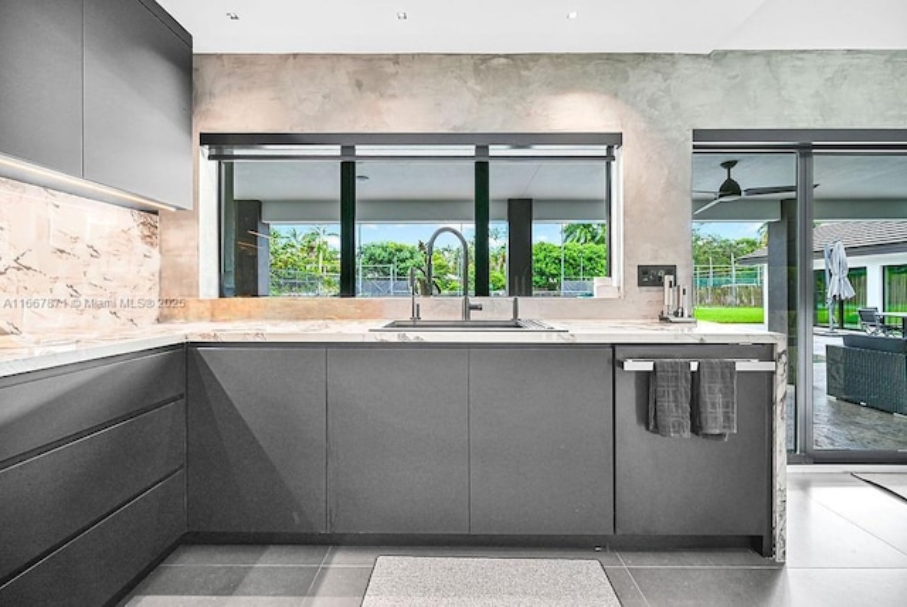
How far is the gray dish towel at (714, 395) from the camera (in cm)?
230.5
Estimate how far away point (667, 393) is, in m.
2.312
